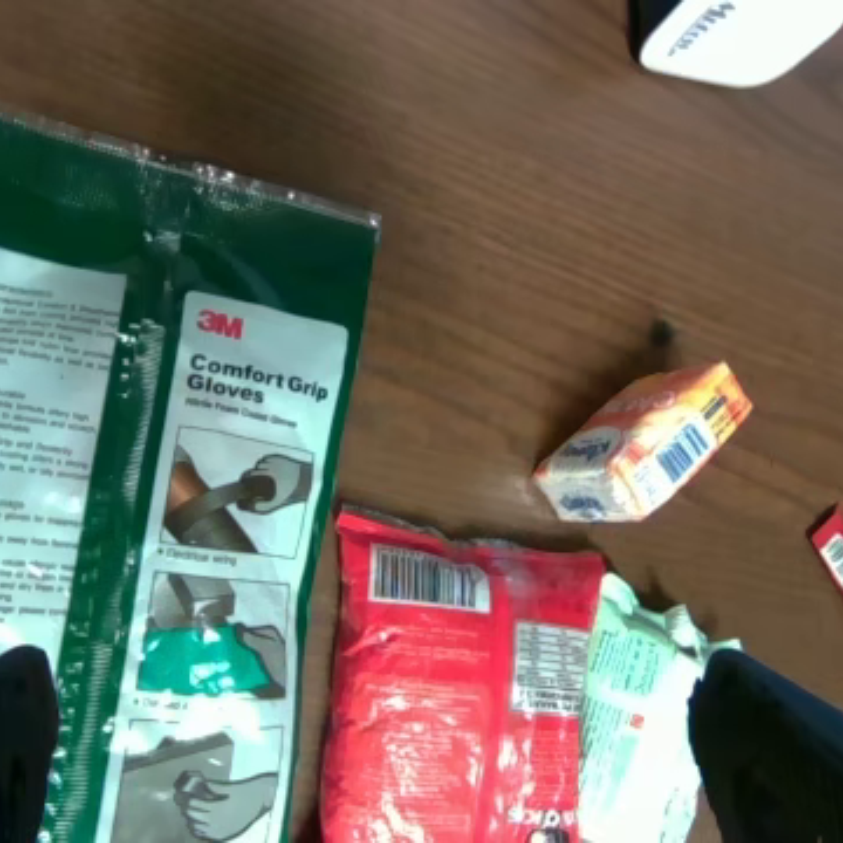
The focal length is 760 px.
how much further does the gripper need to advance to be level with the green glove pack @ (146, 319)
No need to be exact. 0.17 m
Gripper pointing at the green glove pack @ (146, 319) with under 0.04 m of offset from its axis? no
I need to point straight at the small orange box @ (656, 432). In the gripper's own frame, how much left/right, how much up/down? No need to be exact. 0.11 m right, then 0.05 m down
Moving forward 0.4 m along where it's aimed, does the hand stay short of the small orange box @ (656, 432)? no
